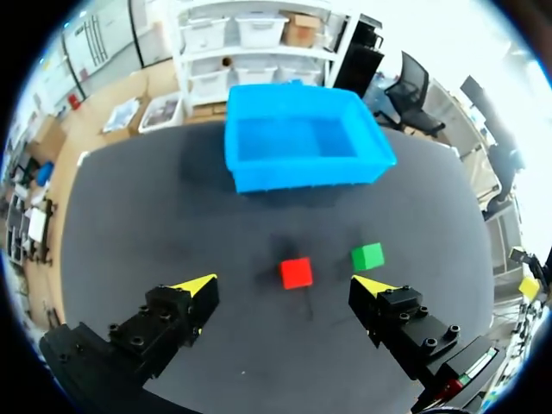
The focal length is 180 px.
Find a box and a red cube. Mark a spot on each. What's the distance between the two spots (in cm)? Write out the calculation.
Box: pixel (302, 145), depth ≈ 29.0 cm
Red cube: pixel (295, 272), depth ≈ 18.8 cm
Gap across the image ≈ 17.8 cm
Depth gap = 29.0 - 18.8 = 10.2 cm
Distance = √(gap across the image² + depth gap²) = √(17.8² + 10.2²) = 20.5 cm
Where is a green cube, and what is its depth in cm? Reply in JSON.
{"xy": [368, 255], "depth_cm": 20.8}
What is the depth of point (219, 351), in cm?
16.3
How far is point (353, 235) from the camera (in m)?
0.246
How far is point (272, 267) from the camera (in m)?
0.215
